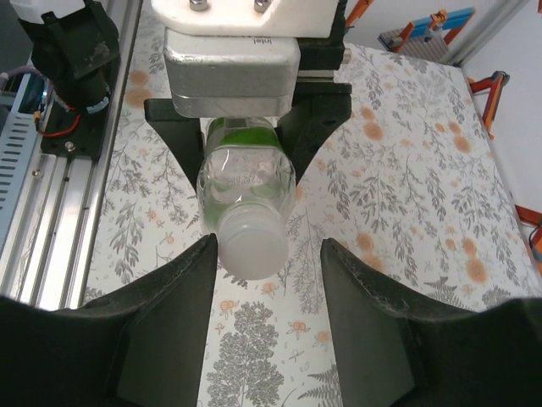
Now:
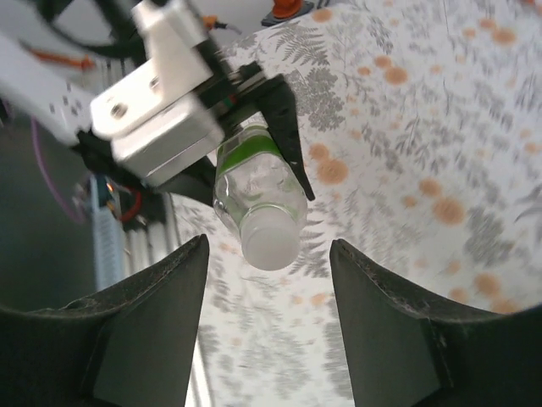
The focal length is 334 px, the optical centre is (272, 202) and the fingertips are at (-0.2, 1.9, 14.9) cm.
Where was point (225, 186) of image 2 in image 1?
[222, 163]
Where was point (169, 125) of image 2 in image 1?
[256, 58]
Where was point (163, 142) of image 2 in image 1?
[236, 72]
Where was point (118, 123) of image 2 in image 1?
[189, 15]
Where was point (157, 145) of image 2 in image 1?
[228, 71]
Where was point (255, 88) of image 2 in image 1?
[321, 82]
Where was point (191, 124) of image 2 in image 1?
[280, 74]
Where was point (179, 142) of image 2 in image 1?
[251, 85]
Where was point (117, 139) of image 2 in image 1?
[176, 32]
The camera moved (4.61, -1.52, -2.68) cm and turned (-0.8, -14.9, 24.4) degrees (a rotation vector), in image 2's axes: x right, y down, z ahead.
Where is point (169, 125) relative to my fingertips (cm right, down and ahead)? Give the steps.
In image 1: (256, 58)
Lens distortion: small
Without the rotation = (256, 58) rotated by (0.8, 14.9, -24.4) degrees = (281, 54)
Parallax in x = 281 − 169 = 112 px
Pixels from centre = 281 − 272 = 9 px
Depth = (focal length × move right − pixels from centre × move ahead) / parallax = (334 × 4.61 − 9 × (-2.68)) / 112 = (1539.74 − (-24.12)) / 112 = 1563.86 / 112 = 14.0 cm
Right of the camera = (x − centre x) × depth / focal length = (169 − 272) × 14.0 / 334 = -4.3 cm
Down from the camera = (y − centre y) × depth / focal length = (125 − 202) × 14.0 / 334 = -3.2 cm
From the fingertips = (right, down, depth) − fingertips = (-4.3, -3.2, 14.0) − (-0.2, 1.9, 14.9) = (-4.1, -5.1, -0.9) cm
If I closed now, would that point be between the fingertips? no
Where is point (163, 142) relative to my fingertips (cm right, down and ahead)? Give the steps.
In image 1: (236, 72)
Lens distortion: small
Without the rotation = (236, 72) rotated by (0.8, 14.9, -24.4) degrees = (269, 77)
Parallax in x = 269 − 163 = 106 px
Pixels from centre = 269 − 272 = -3 px
Depth = (focal length × move right − pixels from centre × move ahead) / parallax = (334 × 4.61 − (-3) × (-2.68)) / 106 = (1539.74 − 8.04) / 106 = 1531.7 / 106 = 14.5 cm
Right of the camera = (x − centre x) × depth / focal length = (163 − 272) × 14.5 / 334 = -4.7 cm
Down from the camera = (y − centre y) × depth / focal length = (142 − 202) × 14.5 / 334 = -2.6 cm
From the fingertips = (right, down, depth) − fingertips = (-4.7, -2.6, 14.5) − (-0.2, 1.9, 14.9) = (-4.5, -4.5, -0.4) cm
If I closed now, would that point be between the fingertips? no
